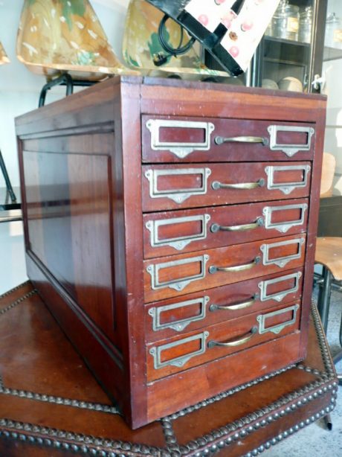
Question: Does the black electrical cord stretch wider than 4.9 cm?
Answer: Yes.

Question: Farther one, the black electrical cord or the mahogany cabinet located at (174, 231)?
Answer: The black electrical cord.

